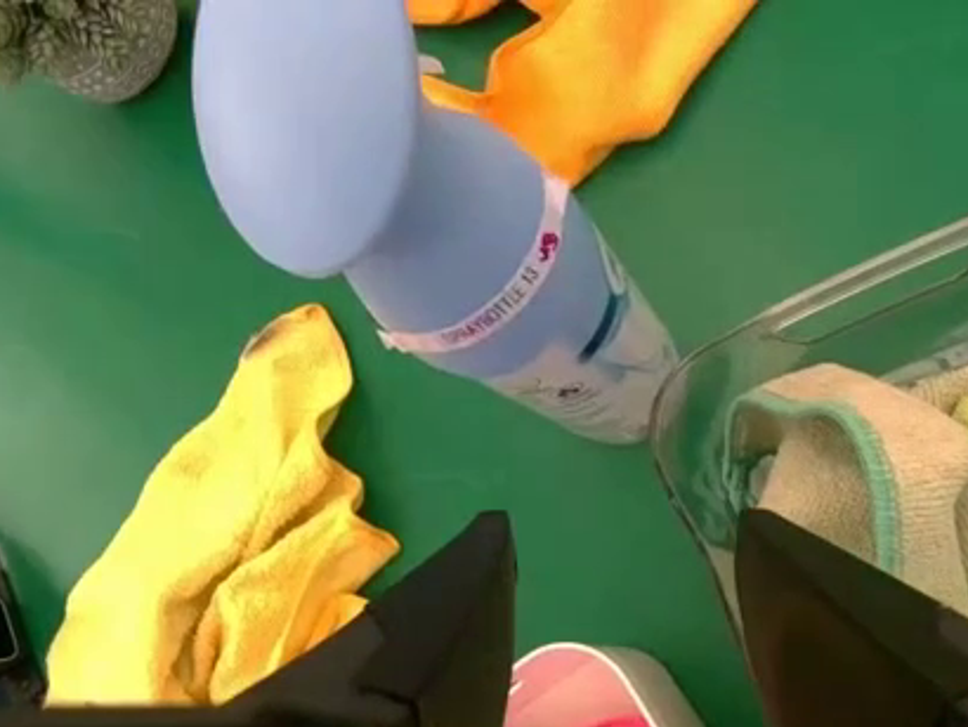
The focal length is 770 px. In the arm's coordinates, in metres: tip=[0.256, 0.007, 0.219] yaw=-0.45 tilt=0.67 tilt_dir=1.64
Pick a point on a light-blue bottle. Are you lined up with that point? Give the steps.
Light-blue bottle: at (437, 213)
Going straight down, the gripper lands at: (777, 574)
Gap right in the image ~ -0.040 m
Gap up in the image ~ 0.066 m
Image right, in the arm's axes = (cos(yaw), sin(yaw)) = (cos(-0.45), sin(-0.45)) = (0.900, -0.435)
Image up, in the arm's axes = (-sin(yaw), cos(yaw)) = (0.435, 0.900)
Move = gap right * image right + gap up * image up = -0.040 * (0.900, -0.435) + 0.066 * (0.435, 0.900) = (-0.007, 0.077) m
Goal = tip + move = (0.256, 0.007) + (-0.007, 0.077) = (0.249, 0.084) m
Distance to move = sqrt((-0.007)**2 + 0.077**2) = 0.077 m
Lined up (within 0.02 m)? 0.077 >= 0.02, so no
